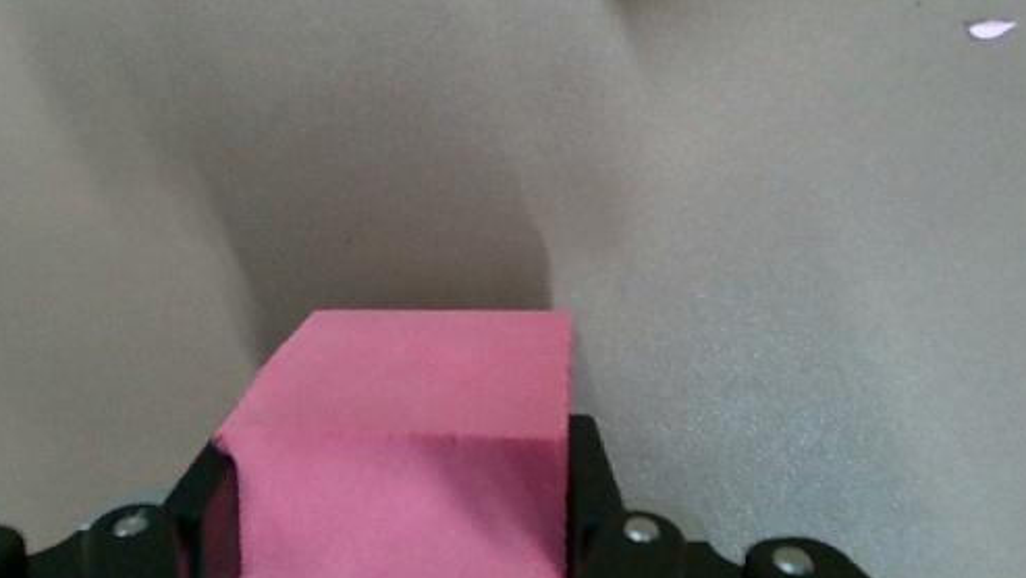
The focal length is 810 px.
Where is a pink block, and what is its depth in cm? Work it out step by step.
Position in the image: (397, 439)
Opposite edges: (239, 487), (565, 487)
Size in the image = 565 - 239 = 326 px
Actual size ≈ 5.2 cm
Distance = focal length * actual size / size in the image = 810 * 5.2 / 326 = 12.9 cm
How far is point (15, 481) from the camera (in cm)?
22.6
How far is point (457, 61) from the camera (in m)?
0.189
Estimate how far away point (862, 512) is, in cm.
19.4
